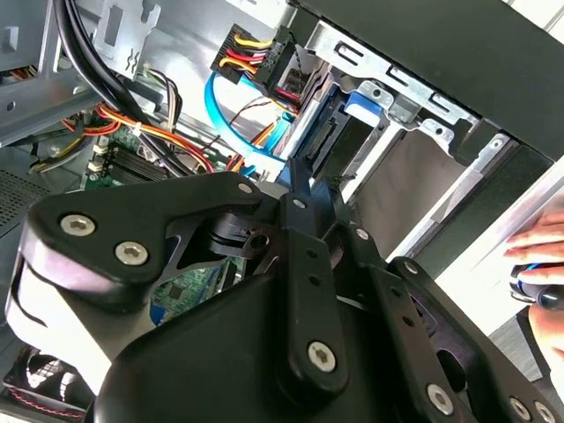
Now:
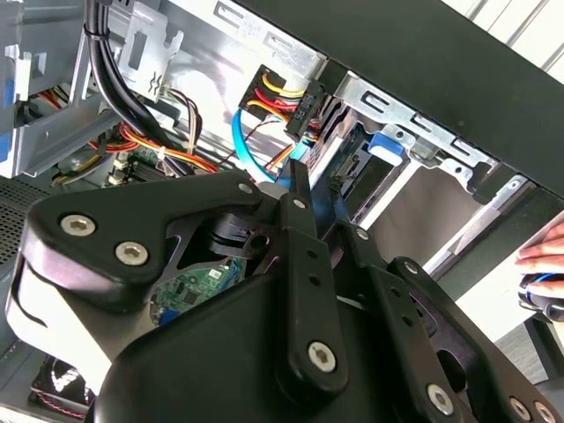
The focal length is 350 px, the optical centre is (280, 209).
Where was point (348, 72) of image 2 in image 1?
[319, 21]
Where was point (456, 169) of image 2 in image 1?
[437, 131]
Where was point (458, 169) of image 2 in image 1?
[439, 130]
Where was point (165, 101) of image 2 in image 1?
[145, 85]
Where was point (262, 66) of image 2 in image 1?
[234, 26]
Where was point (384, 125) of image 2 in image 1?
[360, 82]
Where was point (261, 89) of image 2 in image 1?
[232, 47]
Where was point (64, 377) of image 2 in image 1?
[40, 373]
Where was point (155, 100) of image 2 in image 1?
[133, 78]
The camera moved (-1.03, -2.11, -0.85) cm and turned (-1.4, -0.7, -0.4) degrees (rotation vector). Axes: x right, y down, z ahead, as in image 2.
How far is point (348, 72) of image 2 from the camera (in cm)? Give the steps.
Match in image 1: (319, 21)
Lens distortion: small
With the camera's turn undone = (319, 21) rotated by (1.4, 0.7, 0.4) degrees = (325, 10)
Disparity in y = 10 - 72 = -62 px
Pixels from centre = 10 - 209 = -199 px
Depth = (focal length * move down - pixels from centre * move ahead) / disparity = (350 * (-2.11) - (-199) * (-0.85)) / (-62) = (-738.5 - 169.15) / (-62) = -907.65 / (-62) = 14.6 cm
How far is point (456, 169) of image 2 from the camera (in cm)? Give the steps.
Match in image 1: (437, 131)
Lens distortion: small
With the camera's turn undone = (437, 131) rotated by (1.4, 0.7, 0.4) degrees = (444, 123)
Disparity in y = 123 - 169 = -46 px
Pixels from centre = 123 - 209 = -86 px
Depth = (focal length * move down - pixels from centre * move ahead) / disparity = (350 * (-2.11) - (-86) * (-0.85)) / (-46) = (-738.5 - 73.1) / (-46) = -811.6 / (-46) = 17.6 cm
